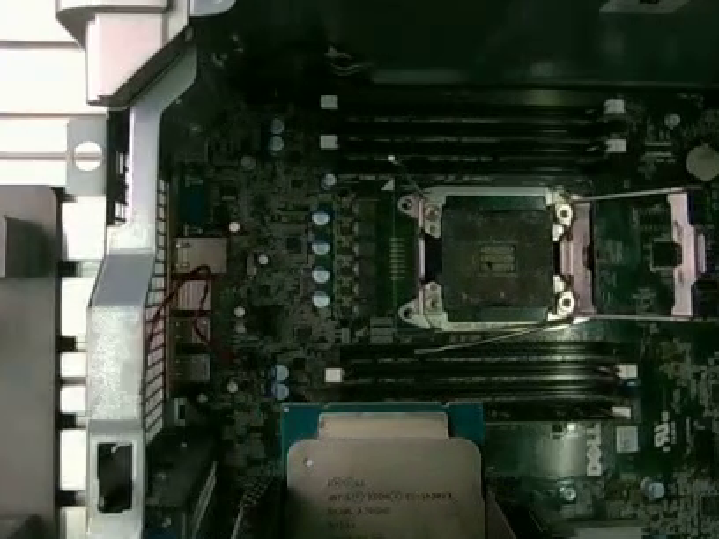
Estimate how far from the lens the spot at (467, 326) is.
14.3 in
How far does the camera sit from the spot at (411, 467)?
6.1 in
distance from camera to the spot at (511, 23)?
10.3 in
Give me the range from the camera to the spot at (682, 233).
12.6 in
Let me check the distance from the spot at (682, 233) to the spot at (411, 467).
8.8 in
The spot at (508, 379) vs the spot at (159, 138): is the first one nearer the camera? (yes/no)
no
depth from camera for the spot at (682, 374)
14.8 in
